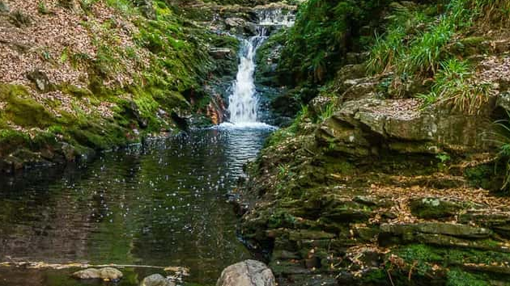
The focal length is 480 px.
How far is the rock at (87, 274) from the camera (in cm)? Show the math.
Edges: (72, 273), (99, 273)
Real span ≈ 29.6 cm
Span in pixels = 99 - 72 = 27 px
Distance = focal length * real span / span in pixels = 480 * 29.6 / 27 = 526.2 cm
